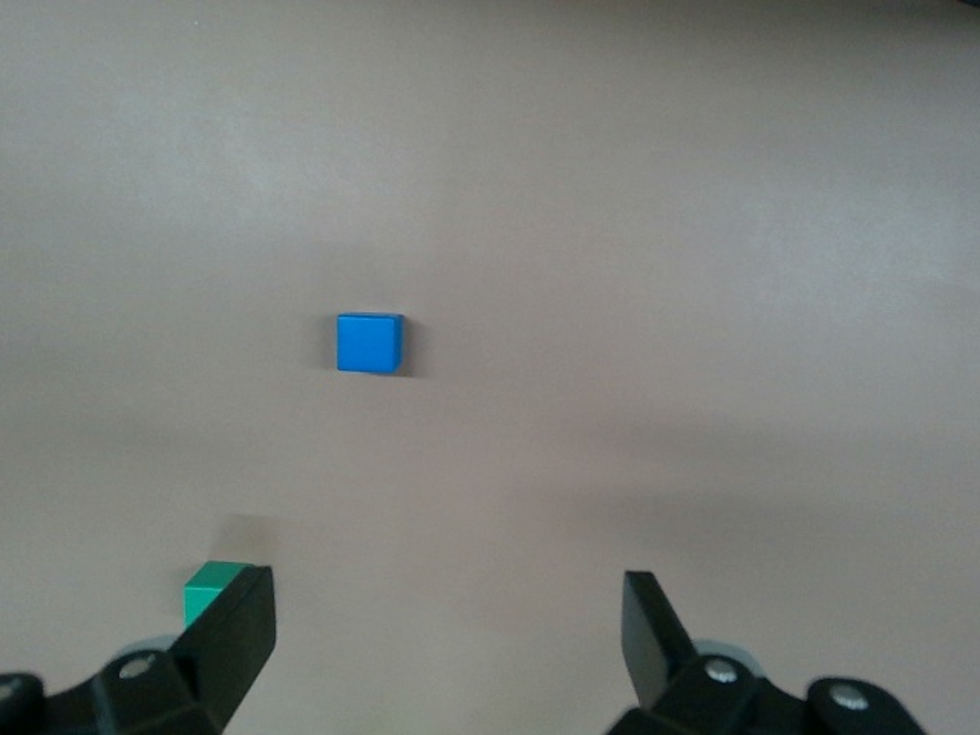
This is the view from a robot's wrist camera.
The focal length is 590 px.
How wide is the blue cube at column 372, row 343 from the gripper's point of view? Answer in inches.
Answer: The breadth of the blue cube at column 372, row 343 is about 2.2 inches.
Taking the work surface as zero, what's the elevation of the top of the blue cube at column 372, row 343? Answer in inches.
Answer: Measured up from the work surface, the highest point of the blue cube at column 372, row 343 is at 2.2 inches.
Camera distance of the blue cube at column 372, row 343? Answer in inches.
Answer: The blue cube at column 372, row 343 appears at a camera distance of 20.2 inches.
